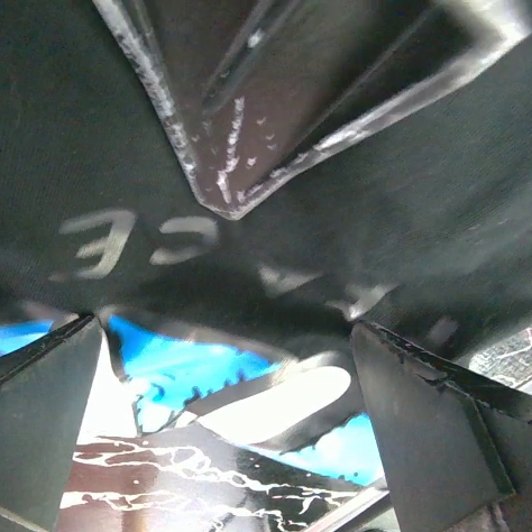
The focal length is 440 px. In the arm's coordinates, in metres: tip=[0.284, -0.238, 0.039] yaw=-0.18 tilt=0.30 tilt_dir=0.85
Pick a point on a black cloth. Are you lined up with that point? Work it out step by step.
Black cloth: at (18, 128)
Where the gripper would land: (223, 311)
Offset right in the picture ≈ -0.050 m
Offset up in the picture ≈ 0.069 m
Picture right, in the arm's axes = (cos(yaw), sin(yaw)) = (cos(-0.18), sin(-0.18)) = (0.984, -0.179)
Picture up, in the arm's axes = (-sin(yaw), cos(yaw)) = (0.179, 0.984)
Move = offset right * picture right + offset up * picture up = -0.050 * (0.984, -0.179) + 0.069 * (0.179, 0.984) = (-0.037, 0.077) m
New position = tip + move = (0.284, -0.238) + (-0.037, 0.077) = (0.247, -0.161) m
Distance to move = sqrt((-0.037)^2 + 0.077^2) = 0.085 m
Lined up (within 0.02 m)? 0.085 >= 0.02, so no
